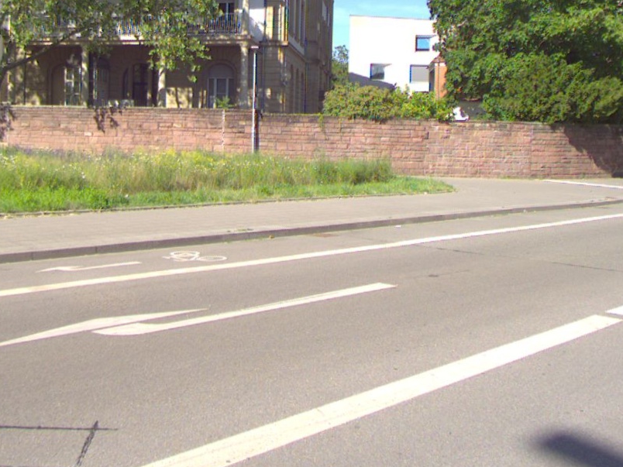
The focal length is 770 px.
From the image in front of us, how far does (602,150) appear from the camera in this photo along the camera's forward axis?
36.2 metres

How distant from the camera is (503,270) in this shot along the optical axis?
10072 millimetres

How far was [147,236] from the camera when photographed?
436 inches

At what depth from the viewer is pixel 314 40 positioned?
5259cm

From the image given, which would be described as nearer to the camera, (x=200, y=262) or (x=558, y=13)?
(x=200, y=262)

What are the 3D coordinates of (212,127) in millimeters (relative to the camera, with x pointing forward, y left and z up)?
(29750, 3868, 3979)

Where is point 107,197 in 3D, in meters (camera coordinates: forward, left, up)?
(14.28, 3.87, 0.64)

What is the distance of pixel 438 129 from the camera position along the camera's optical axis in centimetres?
3155

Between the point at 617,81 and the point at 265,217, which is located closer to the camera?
the point at 265,217

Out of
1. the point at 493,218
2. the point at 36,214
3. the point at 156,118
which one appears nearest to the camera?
the point at 36,214

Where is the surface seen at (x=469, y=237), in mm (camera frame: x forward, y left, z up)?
(13597, -2569, -27)

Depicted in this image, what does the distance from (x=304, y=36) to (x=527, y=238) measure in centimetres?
4014

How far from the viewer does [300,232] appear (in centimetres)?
1345

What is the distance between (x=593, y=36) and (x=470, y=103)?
36.0m

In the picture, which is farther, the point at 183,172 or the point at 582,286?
the point at 183,172

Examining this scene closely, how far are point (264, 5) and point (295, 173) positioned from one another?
23.3 metres

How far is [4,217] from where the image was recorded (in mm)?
11985

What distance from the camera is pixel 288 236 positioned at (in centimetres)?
1286

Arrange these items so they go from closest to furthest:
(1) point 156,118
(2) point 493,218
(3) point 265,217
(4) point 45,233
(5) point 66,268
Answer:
(5) point 66,268, (4) point 45,233, (3) point 265,217, (2) point 493,218, (1) point 156,118

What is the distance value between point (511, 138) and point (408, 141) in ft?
15.4

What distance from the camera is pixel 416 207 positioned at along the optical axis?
17.5 metres

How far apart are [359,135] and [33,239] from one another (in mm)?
21564

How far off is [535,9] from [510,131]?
533 cm
